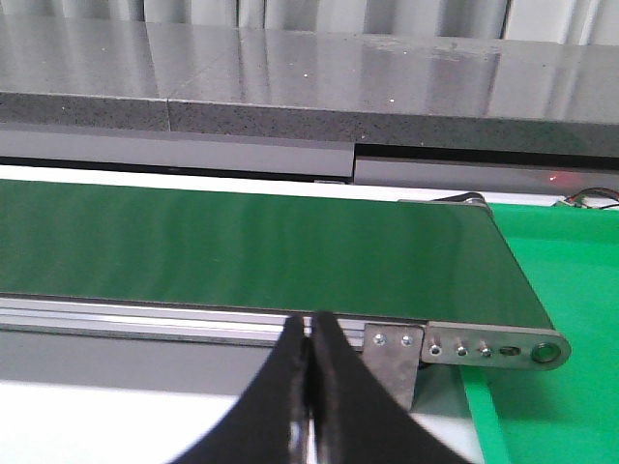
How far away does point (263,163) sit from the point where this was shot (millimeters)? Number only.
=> 597
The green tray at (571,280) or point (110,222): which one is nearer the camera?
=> point (110,222)
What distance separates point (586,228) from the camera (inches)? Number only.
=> 18.9
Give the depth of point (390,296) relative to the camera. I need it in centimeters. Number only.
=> 29.2
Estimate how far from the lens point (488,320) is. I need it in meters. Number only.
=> 0.275
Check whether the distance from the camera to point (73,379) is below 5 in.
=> no
